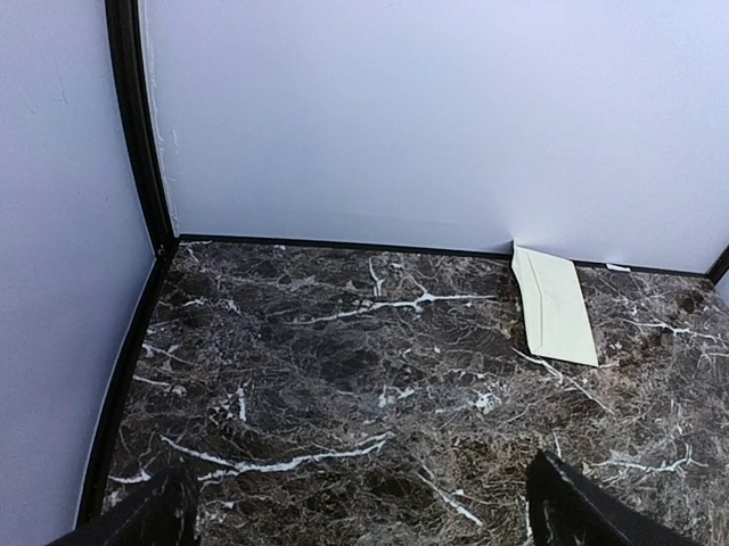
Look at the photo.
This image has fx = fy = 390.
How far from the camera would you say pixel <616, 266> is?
approximately 24.8 in
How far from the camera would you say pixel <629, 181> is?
approximately 20.5 in
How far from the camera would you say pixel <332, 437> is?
approximately 14.5 in
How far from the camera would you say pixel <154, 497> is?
approximately 3.0 in
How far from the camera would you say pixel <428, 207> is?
approximately 21.9 in
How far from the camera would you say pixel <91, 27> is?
approximately 11.4 in
